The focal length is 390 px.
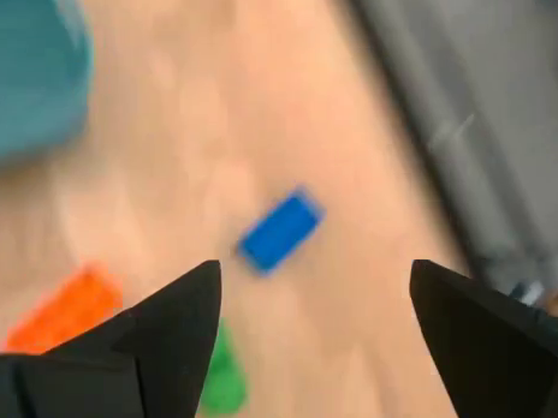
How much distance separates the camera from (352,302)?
11.99 inches

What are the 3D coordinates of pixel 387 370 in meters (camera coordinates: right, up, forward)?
(0.084, -0.125, 0.301)

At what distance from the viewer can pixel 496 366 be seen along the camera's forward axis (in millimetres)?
71

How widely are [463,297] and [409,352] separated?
10.10 inches

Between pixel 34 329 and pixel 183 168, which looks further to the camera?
pixel 183 168

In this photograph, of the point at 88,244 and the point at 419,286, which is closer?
the point at 419,286

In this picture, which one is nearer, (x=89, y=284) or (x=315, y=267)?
(x=89, y=284)

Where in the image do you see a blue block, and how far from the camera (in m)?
[280, 231], 0.285 m

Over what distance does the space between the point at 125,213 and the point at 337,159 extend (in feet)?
0.56

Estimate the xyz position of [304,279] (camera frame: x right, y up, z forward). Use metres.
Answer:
(0.020, -0.053, 0.297)

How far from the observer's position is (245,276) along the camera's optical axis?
0.932ft

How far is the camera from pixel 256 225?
0.29 metres

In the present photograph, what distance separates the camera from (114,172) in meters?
0.27

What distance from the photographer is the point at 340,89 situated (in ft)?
1.13

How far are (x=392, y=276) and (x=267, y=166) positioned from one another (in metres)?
0.14

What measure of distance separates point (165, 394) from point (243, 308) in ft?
0.70

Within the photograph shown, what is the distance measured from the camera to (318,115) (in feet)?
1.09

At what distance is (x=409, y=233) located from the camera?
0.33m
